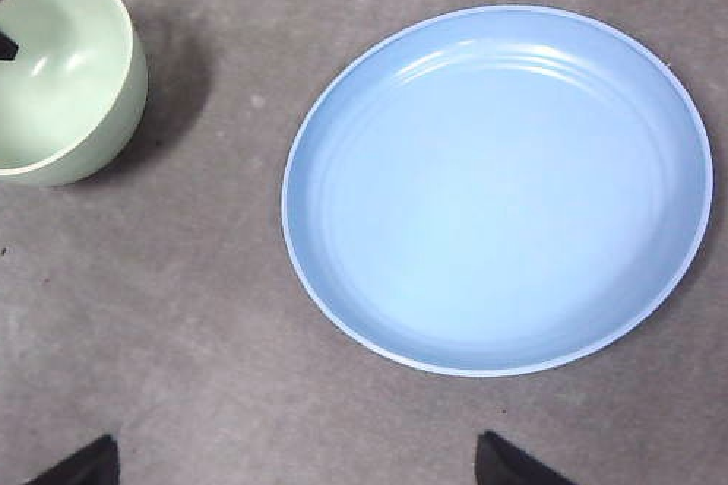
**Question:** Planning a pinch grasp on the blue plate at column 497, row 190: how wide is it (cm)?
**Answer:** Around 19.9 cm

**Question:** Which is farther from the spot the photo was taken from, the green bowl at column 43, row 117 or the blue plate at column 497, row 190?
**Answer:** The green bowl

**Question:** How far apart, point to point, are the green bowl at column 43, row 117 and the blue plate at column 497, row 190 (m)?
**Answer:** Around 0.291 m

